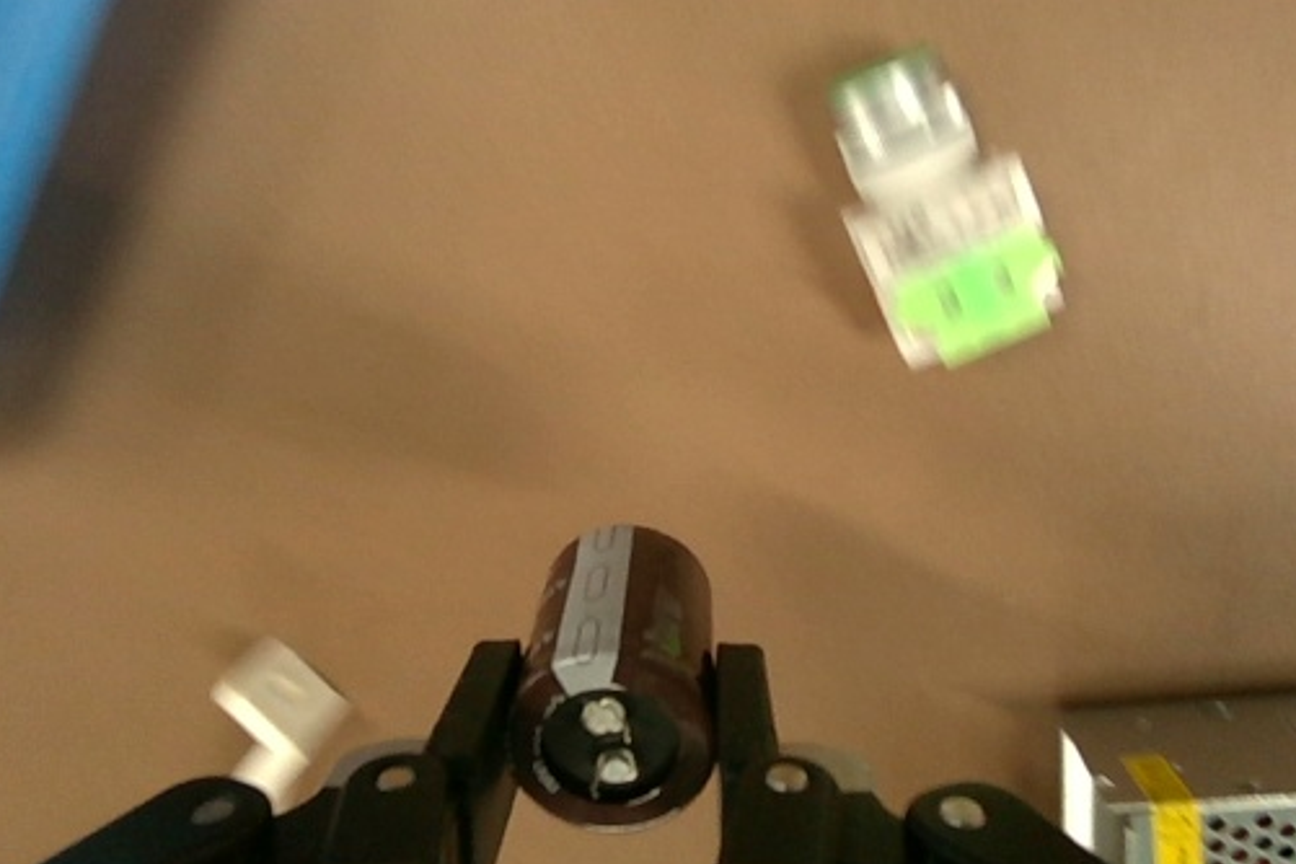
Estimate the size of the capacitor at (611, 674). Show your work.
Real size ≈ 4.8 cm
Edge pixels: (611, 526), (611, 826)
Size in the image = 826 - 526 = 300 px
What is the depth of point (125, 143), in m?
0.241
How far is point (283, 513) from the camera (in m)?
0.264
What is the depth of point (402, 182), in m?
0.240
